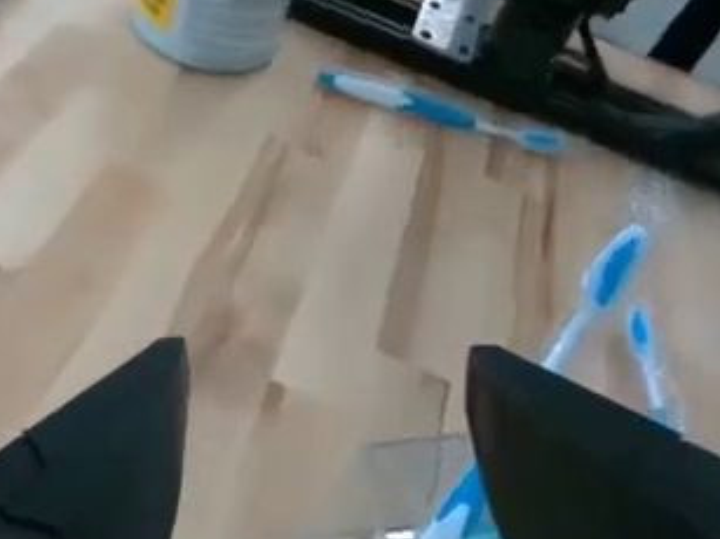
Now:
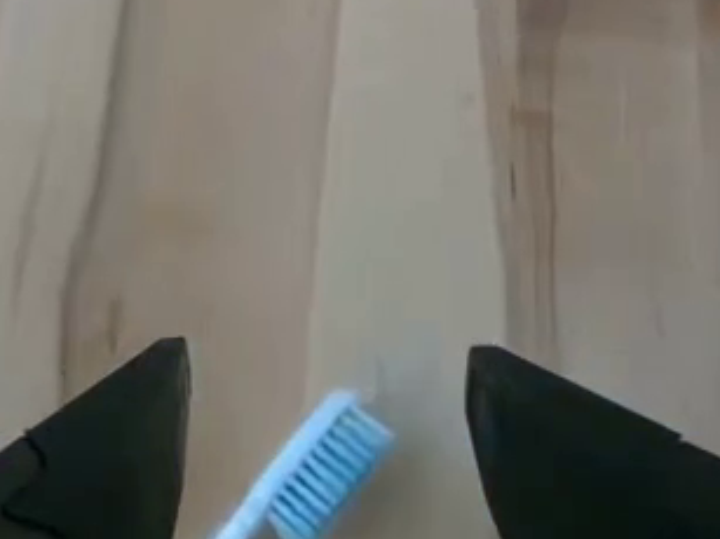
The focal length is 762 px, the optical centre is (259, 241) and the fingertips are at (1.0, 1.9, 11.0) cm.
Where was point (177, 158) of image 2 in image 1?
out of view
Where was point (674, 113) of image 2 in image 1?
[230, 448]
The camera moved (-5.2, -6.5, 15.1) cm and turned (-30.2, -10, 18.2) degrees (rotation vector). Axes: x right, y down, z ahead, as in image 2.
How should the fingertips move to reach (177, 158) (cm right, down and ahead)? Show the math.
Same point in image 1: out of view, so can't triangulate
Depth ≈ 18.5 cm
Right of the camera = (x − centre x) × depth / focal length = (177 − 259) × 18.5 / 762 = -2.0 cm
Down from the camera = (y − centre y) × depth / focal length = (158 − 241) × 18.5 / 762 = -2.0 cm
Offset = (right, down, depth) − fingertips = (-2.0, -2.0, 18.5) − (1.0, 1.9, 11.0) = (-3.0, -3.9, 7.5) cm
Would closing now pinch that exact spot? no
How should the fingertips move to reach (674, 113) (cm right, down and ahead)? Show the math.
Same point in image 1: (230, 448)
Lens distortion: small
With the camera's turn undone = (230, 448) rotated by (30.2, 10, -18.2) degrees = (366, 19)
Disparity in x = 366 − 674 = -308 px
Pixels from centre = 366 − 259 = 107 px
Depth = (focal length × move right − pixels from centre × move ahead) / disparity = (762 × (-5.2) − 107 × 15.1) / (-308) = (-3962.4 − 1615.7) / (-308) = -5578.1 / (-308) = 18.1 cm
Right of the camera = (x − centre x) × depth / focal length = (674 − 259) × 18.1 / 762 = 9.9 cm
Down from the camera = (y − centre y) × depth / focal length = (113 − 241) × 18.1 / 762 = -3.0 cm
Offset = (right, down, depth) − fingertips = (9.9, -3.0, 18.1) − (1.0, 1.9, 11.0) = (8.9, -4.9, 7.1) cm
Would closing now pinch that exact spot? no
